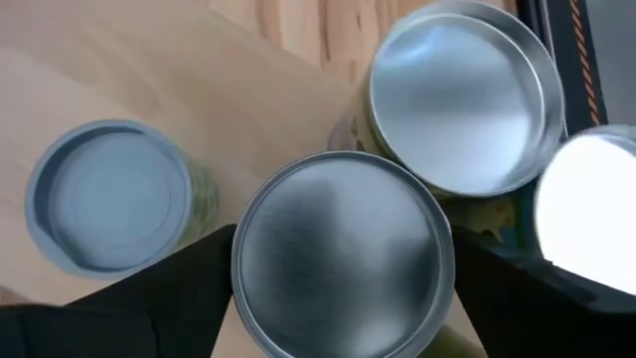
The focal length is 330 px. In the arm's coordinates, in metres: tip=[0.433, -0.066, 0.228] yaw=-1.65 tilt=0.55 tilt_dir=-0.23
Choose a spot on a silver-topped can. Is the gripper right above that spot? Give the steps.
Silver-topped can: pixel (343, 254)
Where the gripper would land: (345, 236)
Offset right in the image ≈ -0.003 m
Offset up in the image ≈ -0.005 m
Image right, in the arm's axes = (cos(yaw), sin(yaw)) = (cos(-1.65), sin(-1.65)) = (-0.079, -0.997)
Image up, in the arm's axes = (-sin(yaw), cos(yaw)) = (0.997, -0.079)
Move = offset right × image right + offset up × image up = -0.003 × (-0.079, -0.997) + (-0.005) × (0.997, -0.079) = (-0.005, 0.003) m
Target = tip + move = (0.433, -0.066) + (-0.005, 0.003) = (0.428, -0.063) m
Length of the move = √((-0.005)² + 0.003²) = 0.006 m
Lined up (within 0.02 m)? 0.006 < 0.02, so yes
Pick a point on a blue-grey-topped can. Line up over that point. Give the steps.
Blue-grey-topped can: pixel (107, 197)
Where the gripper would land: (345, 236)
Offset right in the image ≈ -0.096 m
Offset up in the image ≈ 0.016 m
Image right, in the arm's axes = (cos(yaw), sin(yaw)) = (cos(-1.65), sin(-1.65)) = (-0.079, -0.997)
Image up, in the arm's axes = (-sin(yaw), cos(yaw)) = (0.997, -0.079)
Move = offset right × image right + offset up × image up = -0.096 × (-0.079, -0.997) + 0.016 × (0.997, -0.079) = (0.024, 0.094) m
Target = tip + move = (0.433, -0.066) + (0.024, 0.094) = (0.457, 0.028) m
Length of the move = √(0.024² + 0.094²) = 0.097 m
Already lined up (within 0.02 m)? 0.097 ≥ 0.02, so no
